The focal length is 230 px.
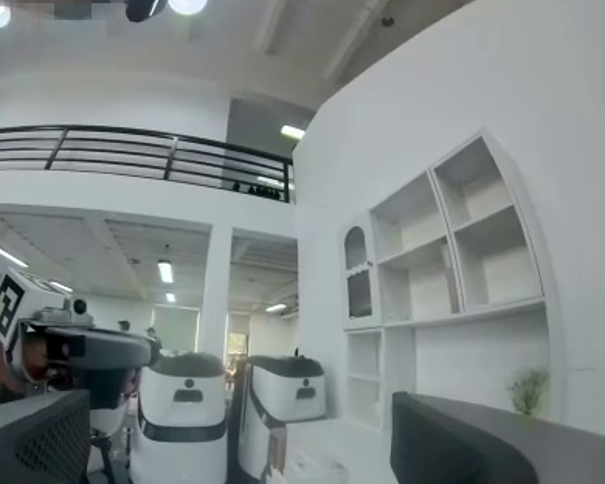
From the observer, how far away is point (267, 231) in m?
2.573

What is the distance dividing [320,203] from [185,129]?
220.7 centimetres

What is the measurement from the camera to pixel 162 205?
206.7cm

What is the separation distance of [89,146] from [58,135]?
1.805 feet

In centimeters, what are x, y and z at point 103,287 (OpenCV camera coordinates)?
(-475.3, 98.1, 428.5)

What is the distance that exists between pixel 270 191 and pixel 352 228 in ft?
6.009

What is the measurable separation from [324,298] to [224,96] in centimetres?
357.4

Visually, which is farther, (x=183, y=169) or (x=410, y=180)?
(x=183, y=169)

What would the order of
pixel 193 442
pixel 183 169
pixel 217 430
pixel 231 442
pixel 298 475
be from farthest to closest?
pixel 183 169 > pixel 231 442 > pixel 217 430 > pixel 193 442 > pixel 298 475

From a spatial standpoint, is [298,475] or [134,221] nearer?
[298,475]

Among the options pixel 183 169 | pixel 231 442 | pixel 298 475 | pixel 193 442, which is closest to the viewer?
pixel 298 475

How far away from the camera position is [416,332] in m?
1.210

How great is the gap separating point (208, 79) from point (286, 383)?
431.3 cm

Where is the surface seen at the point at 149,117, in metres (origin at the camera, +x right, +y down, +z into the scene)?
(-2.034, -1.879, 2.756)

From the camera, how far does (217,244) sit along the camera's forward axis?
223.2 cm

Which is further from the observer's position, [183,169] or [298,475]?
[183,169]

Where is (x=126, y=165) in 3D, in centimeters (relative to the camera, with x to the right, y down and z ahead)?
(-189.2, -94.5, 213.8)

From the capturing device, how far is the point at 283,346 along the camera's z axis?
5.928 meters

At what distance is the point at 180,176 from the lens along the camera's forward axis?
2.492 m

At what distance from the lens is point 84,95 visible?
2391 millimetres

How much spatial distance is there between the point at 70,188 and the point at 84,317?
99.83 inches

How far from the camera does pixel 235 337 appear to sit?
549.9 centimetres

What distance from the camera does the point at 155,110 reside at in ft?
9.344
